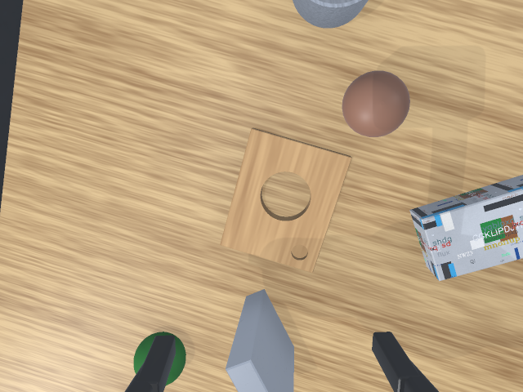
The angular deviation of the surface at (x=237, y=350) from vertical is 0 degrees.
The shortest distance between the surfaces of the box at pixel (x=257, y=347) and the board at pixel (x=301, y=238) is 29mm.
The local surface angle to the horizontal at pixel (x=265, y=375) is 90 degrees.
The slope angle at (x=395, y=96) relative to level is 26 degrees.
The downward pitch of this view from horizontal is 76 degrees.
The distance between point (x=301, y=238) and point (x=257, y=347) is 81mm.
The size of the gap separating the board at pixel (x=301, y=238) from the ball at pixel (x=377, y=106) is 17mm.
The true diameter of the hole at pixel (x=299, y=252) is 12mm.
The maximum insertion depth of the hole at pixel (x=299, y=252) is 4mm.
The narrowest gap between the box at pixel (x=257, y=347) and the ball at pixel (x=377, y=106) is 136mm.
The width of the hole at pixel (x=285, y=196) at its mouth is 36mm.
